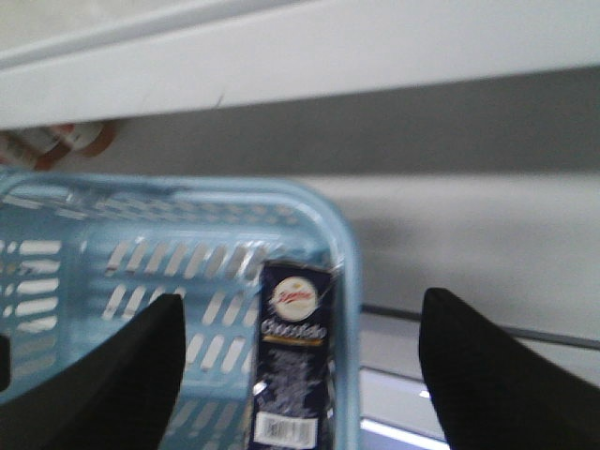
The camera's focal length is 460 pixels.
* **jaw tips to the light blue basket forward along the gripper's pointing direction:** 268 mm
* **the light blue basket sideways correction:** left 175 mm
